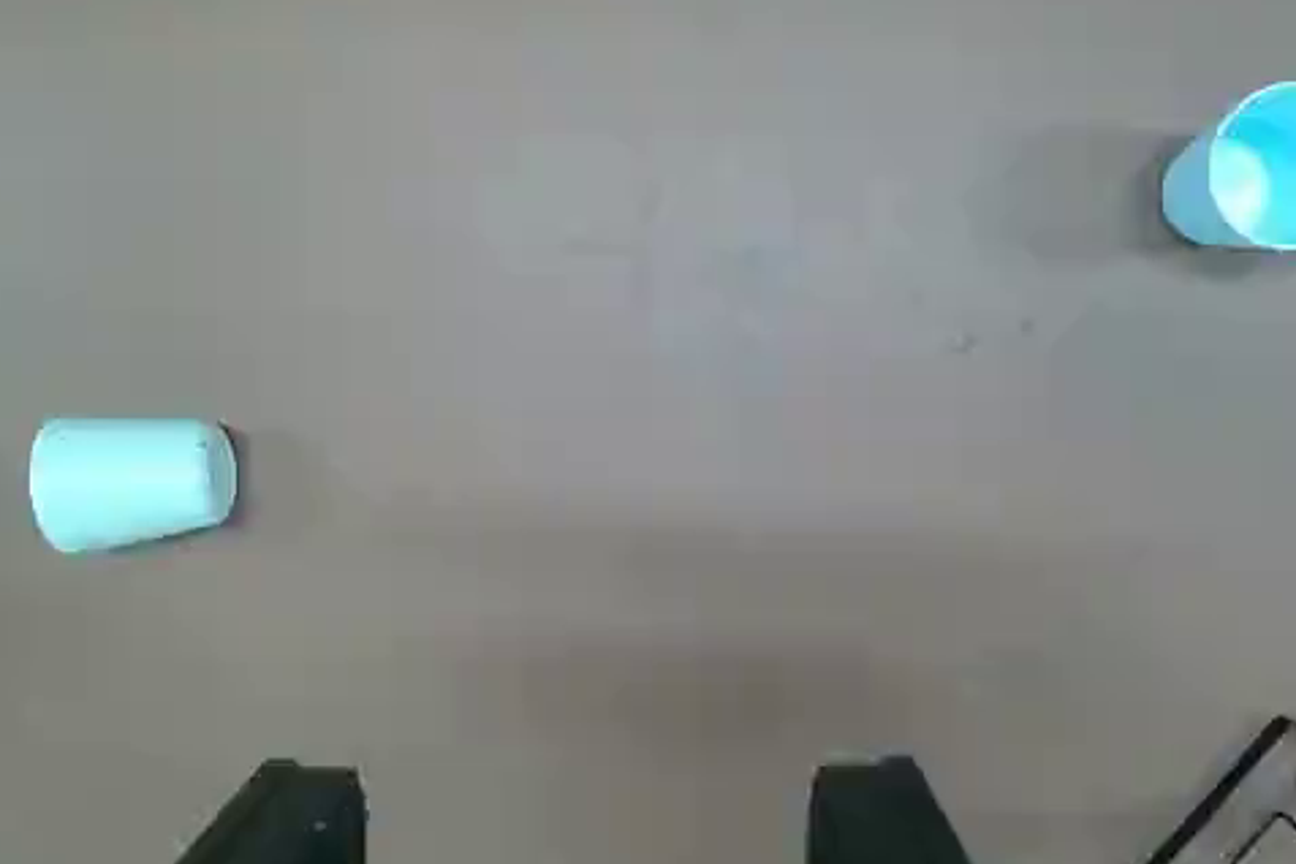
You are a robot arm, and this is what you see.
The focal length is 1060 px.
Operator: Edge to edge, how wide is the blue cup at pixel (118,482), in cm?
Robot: I'd estimate 6.5 cm.
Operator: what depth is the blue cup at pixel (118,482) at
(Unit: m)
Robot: Maybe 0.538 m.
